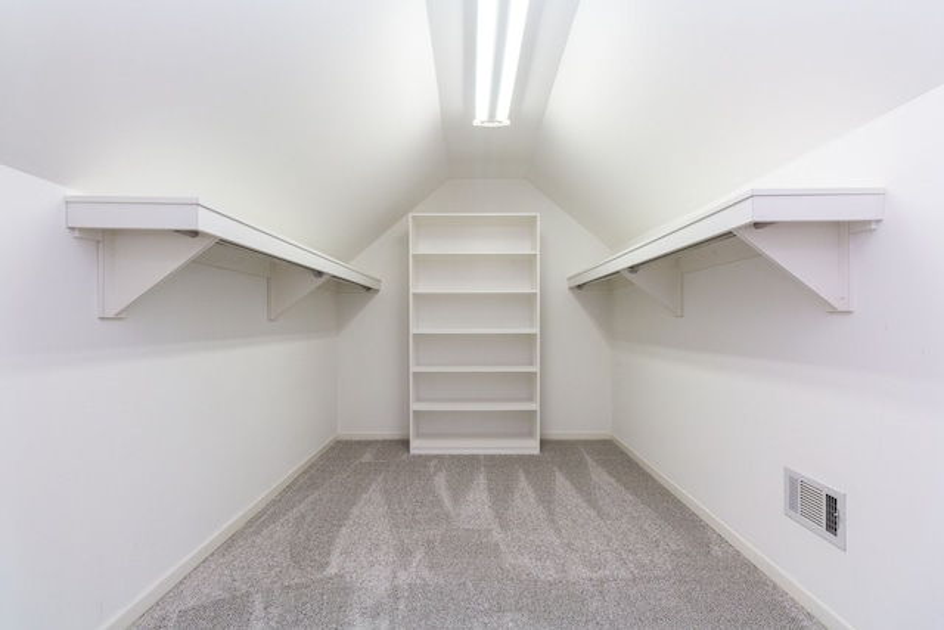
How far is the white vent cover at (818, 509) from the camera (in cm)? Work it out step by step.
Endpoints: (784, 468), (845, 550)
Real span ~ 34.8 cm
Span in pixels = sqrt((845 - 784)**2 + (550 - 468)**2) = 102 px
Focal length ~ 420 px
Depth = focal length * real span / span in pixels = 420 * 34.8 / 102 = 143.3 cm
